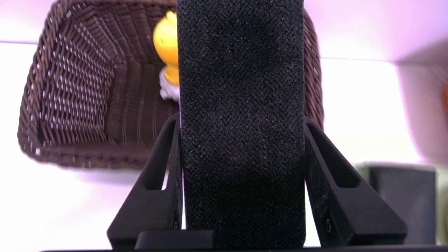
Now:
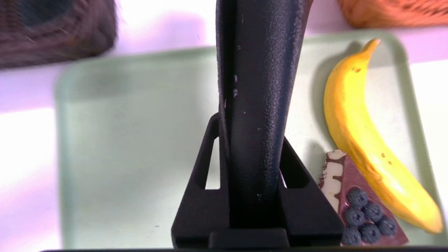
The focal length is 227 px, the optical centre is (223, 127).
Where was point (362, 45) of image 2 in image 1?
out of view
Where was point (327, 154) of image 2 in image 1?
out of view
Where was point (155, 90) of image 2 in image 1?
hidden
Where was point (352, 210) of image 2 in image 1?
out of view
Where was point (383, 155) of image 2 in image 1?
out of view
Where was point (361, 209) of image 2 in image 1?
out of view
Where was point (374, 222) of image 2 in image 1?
out of view
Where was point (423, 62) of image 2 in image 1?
out of view
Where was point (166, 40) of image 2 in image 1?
hidden
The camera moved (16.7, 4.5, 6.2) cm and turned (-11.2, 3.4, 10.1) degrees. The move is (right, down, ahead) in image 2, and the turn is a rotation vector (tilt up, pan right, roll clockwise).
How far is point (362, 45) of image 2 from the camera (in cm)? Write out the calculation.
Match in image 1: out of view, so can't triangulate
Depth ≈ 25.9 cm
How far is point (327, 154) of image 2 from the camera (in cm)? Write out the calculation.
Match in image 1: out of view, so can't triangulate
Depth ≈ 23.6 cm
